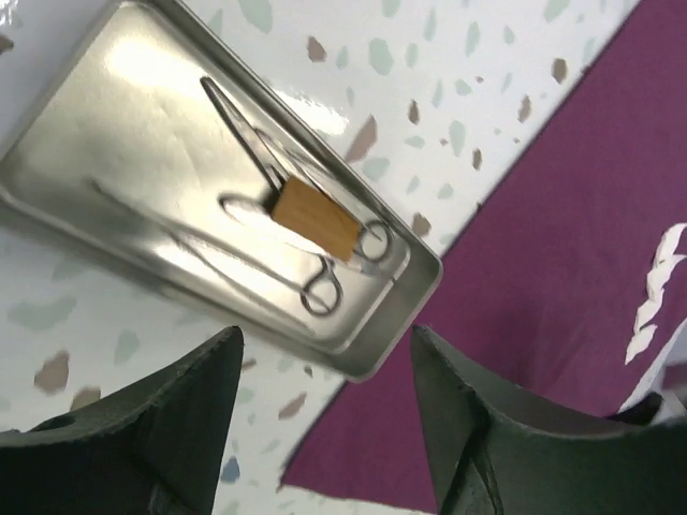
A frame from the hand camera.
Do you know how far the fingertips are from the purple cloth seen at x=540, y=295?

0.299 m

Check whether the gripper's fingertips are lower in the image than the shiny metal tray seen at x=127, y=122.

yes

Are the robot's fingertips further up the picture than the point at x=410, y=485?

yes

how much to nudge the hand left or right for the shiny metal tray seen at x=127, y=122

0.075 m left

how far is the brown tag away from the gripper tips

0.078 m

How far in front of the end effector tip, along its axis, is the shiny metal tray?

0.062 m

